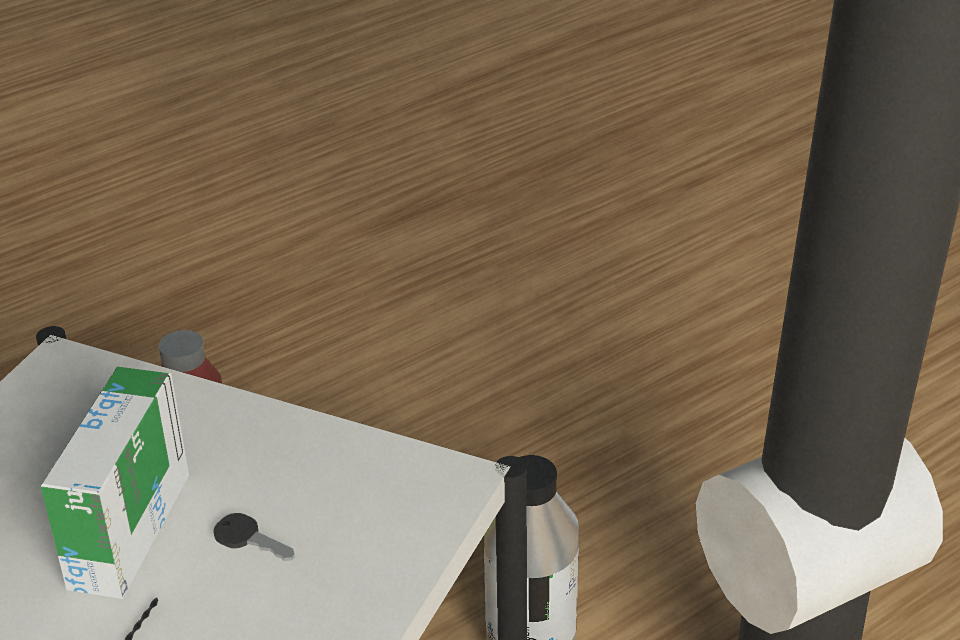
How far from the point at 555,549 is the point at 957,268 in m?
0.561

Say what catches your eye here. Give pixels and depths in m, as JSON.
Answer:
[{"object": "key", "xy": [248, 534], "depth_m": 0.792}]

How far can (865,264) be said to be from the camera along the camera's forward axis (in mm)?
695

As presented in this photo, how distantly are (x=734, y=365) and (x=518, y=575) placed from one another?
0.420m

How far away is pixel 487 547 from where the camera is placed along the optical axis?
95.4cm

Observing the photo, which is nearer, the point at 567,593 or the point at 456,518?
the point at 456,518

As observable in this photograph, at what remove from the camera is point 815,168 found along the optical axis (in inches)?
27.29

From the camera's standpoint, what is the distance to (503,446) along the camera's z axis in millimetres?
1168

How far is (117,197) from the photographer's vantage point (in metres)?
1.449

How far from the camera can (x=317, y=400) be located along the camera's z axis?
121.4 centimetres

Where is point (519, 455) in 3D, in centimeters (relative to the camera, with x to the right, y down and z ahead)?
(2.9, 9.8, 116.0)

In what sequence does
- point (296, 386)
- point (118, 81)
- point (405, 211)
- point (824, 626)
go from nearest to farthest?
point (824, 626)
point (296, 386)
point (405, 211)
point (118, 81)

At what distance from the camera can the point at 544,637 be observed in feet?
3.206

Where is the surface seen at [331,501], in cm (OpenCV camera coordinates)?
(-7.6, 9.3, 81.5)

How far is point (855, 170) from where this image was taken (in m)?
0.671

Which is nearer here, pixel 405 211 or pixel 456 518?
pixel 456 518

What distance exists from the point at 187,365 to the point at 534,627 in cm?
30.0

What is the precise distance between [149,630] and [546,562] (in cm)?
27.2
